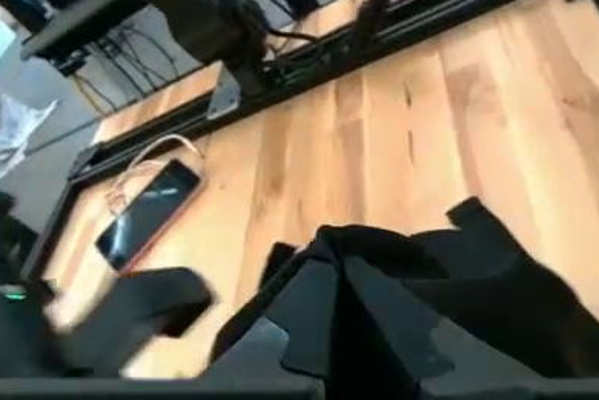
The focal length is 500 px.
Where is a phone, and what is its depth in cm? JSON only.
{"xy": [128, 237], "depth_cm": 60.3}
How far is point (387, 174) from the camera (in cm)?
46.1
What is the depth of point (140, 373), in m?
0.474
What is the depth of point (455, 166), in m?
0.426
